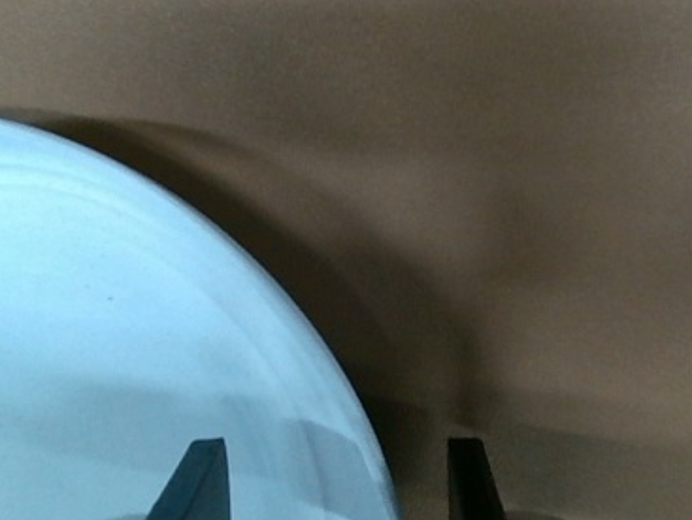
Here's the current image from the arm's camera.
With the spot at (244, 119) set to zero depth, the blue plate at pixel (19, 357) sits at 3.7 cm.
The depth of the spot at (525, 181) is 14.6 cm.
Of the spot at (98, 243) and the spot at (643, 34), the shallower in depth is the spot at (643, 34).
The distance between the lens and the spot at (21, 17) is 16.7 cm.
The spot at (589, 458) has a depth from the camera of 16.1 cm.
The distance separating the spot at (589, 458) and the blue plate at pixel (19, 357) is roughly 14.4 cm.
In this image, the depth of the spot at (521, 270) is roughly 15.2 cm.
